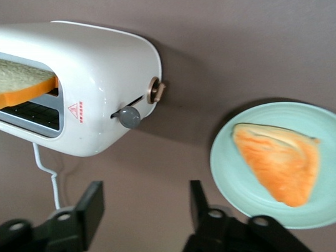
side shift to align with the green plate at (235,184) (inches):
4.8 to the right
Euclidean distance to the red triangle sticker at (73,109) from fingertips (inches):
5.1
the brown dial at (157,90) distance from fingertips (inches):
7.6
